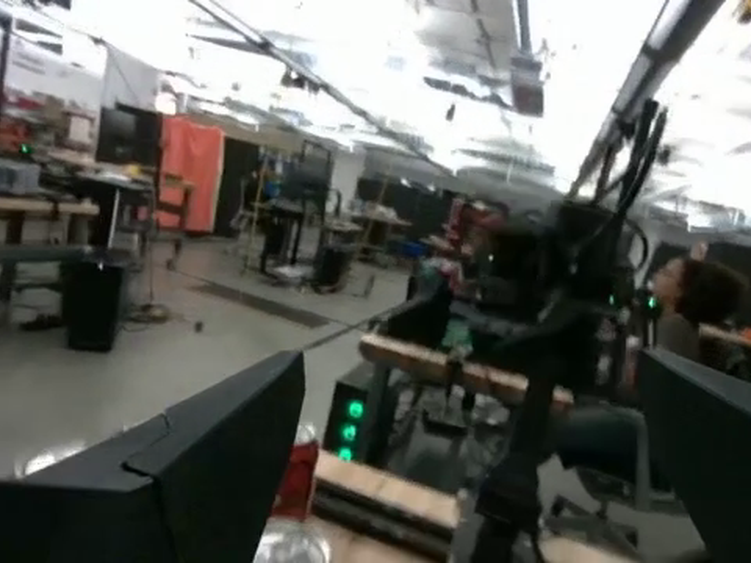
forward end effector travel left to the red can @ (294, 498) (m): 0.203
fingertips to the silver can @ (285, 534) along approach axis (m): 0.130
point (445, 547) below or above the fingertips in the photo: below
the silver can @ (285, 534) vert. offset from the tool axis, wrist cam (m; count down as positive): +0.181
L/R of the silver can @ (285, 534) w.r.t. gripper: left
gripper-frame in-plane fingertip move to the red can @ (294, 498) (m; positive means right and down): -0.111, +0.222
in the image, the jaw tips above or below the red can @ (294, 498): above
